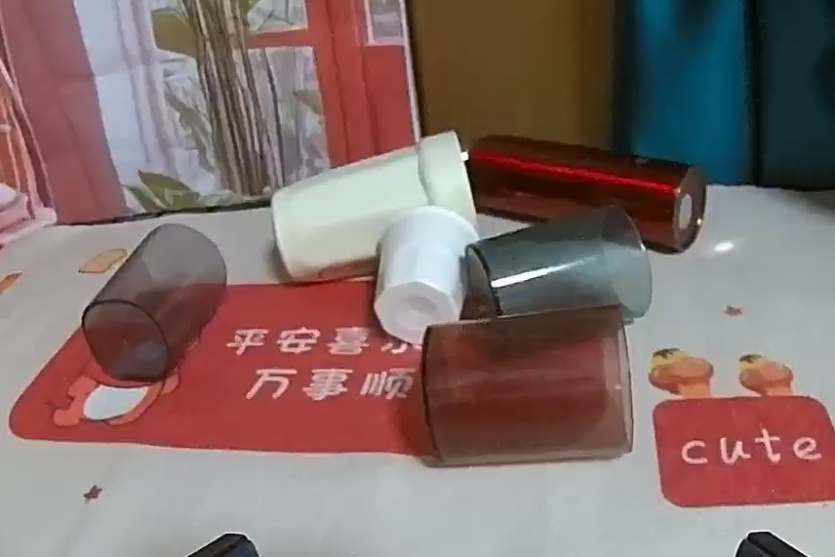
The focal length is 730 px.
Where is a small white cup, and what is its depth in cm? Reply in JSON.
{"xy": [422, 273], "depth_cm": 39.9}
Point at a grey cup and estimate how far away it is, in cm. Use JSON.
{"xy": [559, 268], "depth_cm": 38.4}
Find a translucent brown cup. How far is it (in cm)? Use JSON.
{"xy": [528, 385], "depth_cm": 30.9}
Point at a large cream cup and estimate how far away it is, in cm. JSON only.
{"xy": [367, 208], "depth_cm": 45.3}
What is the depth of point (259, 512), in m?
0.321
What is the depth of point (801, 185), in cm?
58.1
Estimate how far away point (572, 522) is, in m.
0.306
